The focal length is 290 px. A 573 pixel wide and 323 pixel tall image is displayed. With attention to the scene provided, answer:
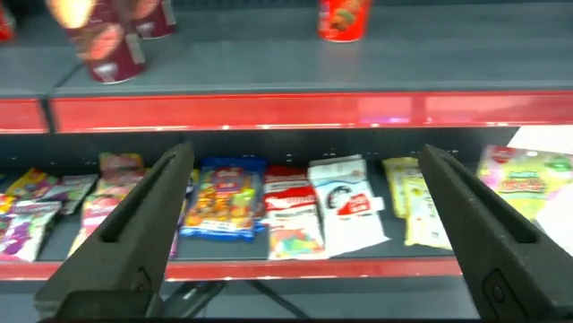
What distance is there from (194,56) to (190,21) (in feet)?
0.480

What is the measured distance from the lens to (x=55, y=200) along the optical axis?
2.422 ft

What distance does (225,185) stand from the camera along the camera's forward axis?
0.726 m

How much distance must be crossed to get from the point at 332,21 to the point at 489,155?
44.0 centimetres

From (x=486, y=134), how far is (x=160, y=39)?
2.634ft

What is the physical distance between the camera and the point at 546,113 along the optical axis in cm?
33.2

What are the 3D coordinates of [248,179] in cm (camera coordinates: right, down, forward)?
(-9.2, 3.3, 74.2)

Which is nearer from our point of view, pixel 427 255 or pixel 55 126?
pixel 55 126

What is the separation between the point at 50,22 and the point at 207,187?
43.2 cm

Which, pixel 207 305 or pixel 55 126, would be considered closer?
pixel 55 126

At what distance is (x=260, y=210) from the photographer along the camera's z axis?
0.693 m

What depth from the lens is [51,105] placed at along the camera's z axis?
33.4cm

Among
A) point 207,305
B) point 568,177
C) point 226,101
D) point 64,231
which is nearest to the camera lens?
point 226,101

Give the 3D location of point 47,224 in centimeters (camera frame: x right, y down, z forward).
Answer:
(-56.4, 13.7, 69.1)

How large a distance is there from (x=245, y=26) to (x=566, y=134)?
87.0 cm

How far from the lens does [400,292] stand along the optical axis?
95.9cm

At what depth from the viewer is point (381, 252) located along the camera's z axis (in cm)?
63.9

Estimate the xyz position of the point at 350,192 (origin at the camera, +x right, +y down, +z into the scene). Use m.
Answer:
(0.156, 0.061, 0.693)

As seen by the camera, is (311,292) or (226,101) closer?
(226,101)

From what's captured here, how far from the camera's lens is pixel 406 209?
693 mm

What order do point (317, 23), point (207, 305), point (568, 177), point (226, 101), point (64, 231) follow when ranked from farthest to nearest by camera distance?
point (207, 305), point (64, 231), point (568, 177), point (317, 23), point (226, 101)

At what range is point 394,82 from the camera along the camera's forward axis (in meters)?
0.337

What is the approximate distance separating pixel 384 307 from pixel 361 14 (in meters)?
0.874
